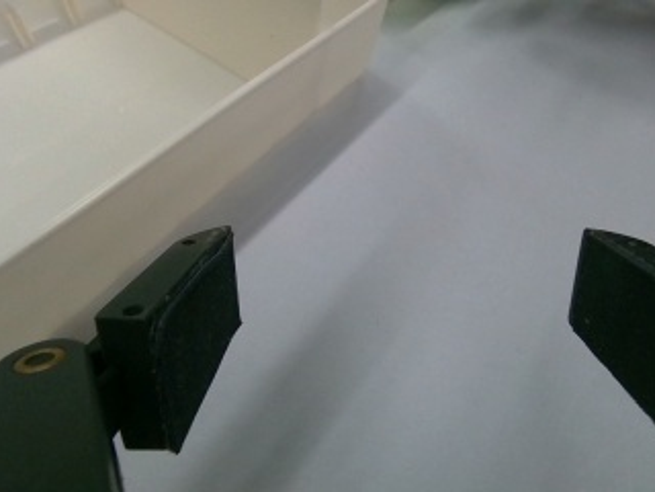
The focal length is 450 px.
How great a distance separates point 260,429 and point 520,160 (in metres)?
0.17

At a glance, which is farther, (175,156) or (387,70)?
(387,70)

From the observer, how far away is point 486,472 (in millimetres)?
138

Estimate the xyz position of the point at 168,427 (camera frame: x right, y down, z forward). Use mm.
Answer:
(-25, 29, 72)

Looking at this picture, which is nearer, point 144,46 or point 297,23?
point 297,23

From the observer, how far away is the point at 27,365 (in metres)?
0.07

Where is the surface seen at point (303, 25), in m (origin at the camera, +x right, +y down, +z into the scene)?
(-0.010, -0.096, 0.195)

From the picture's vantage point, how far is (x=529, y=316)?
167 millimetres

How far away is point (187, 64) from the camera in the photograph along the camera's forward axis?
22.0 cm

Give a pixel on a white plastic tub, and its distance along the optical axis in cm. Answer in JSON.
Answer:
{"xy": [80, 154], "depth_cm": 18.8}

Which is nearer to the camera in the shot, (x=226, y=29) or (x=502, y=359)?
(x=502, y=359)

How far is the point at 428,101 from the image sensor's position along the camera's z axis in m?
0.22

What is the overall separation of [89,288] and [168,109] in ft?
0.32

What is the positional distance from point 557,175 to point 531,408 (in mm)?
114

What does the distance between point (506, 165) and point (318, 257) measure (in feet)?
0.34

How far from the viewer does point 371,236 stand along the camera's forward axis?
7.10 inches

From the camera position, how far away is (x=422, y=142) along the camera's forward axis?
209 millimetres

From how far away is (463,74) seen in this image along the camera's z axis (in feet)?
0.78
